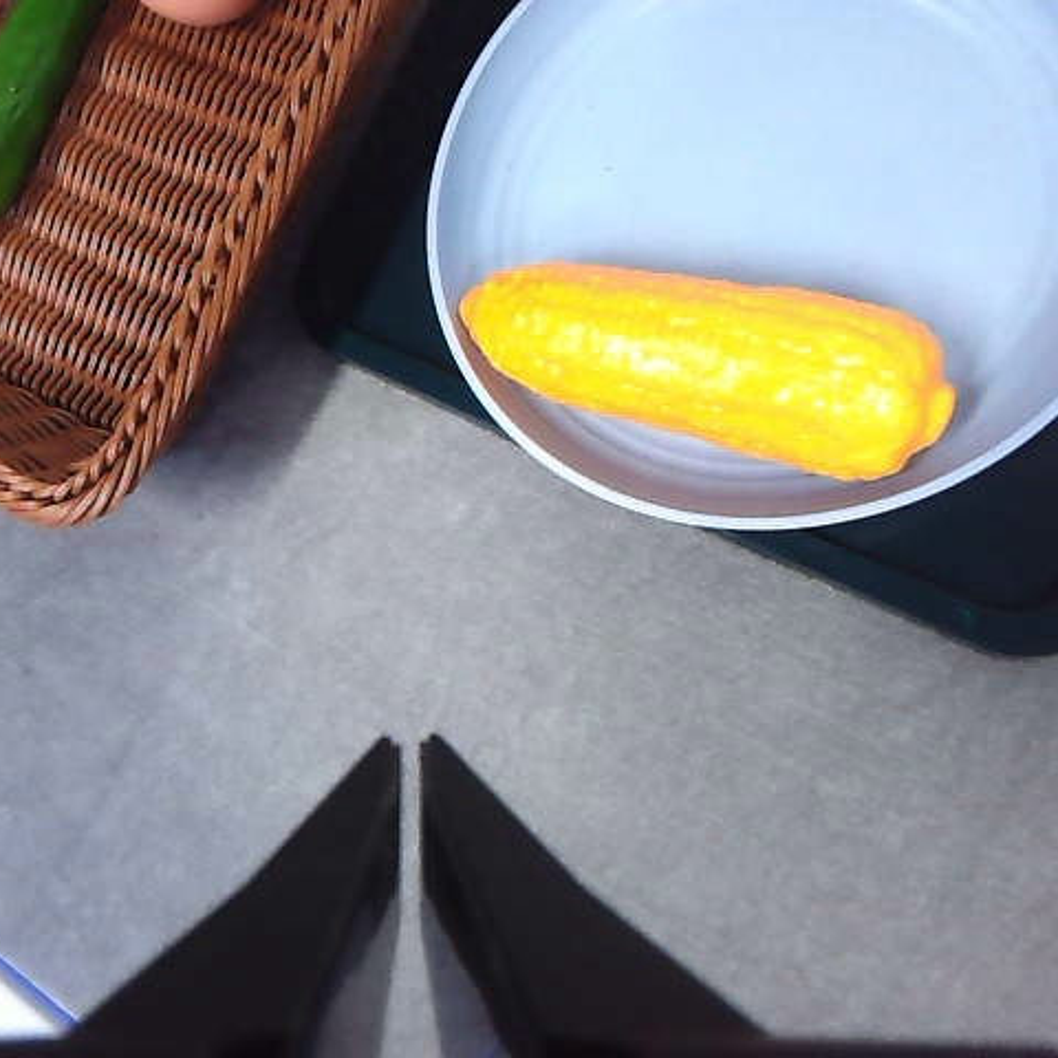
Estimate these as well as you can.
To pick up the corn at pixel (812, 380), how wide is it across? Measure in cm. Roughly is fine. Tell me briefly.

Measured across, the corn at pixel (812, 380) comes to 4 cm.

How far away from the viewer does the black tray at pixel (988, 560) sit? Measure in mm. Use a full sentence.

The black tray at pixel (988, 560) lies at roughly 277 mm from the camera.

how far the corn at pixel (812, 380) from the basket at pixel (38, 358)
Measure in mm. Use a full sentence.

A string stretched from the corn at pixel (812, 380) to the basket at pixel (38, 358) would measure 279 mm.

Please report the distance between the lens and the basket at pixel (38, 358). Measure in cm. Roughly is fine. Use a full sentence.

In this image, the depth of the basket at pixel (38, 358) is roughly 39 cm.

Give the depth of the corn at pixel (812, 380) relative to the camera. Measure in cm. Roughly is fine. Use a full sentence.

In this image, the depth of the corn at pixel (812, 380) is roughly 26 cm.

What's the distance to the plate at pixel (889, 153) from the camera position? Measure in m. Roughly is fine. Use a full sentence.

From the viewpoint of this photo, the plate at pixel (889, 153) is 0.30 m away.

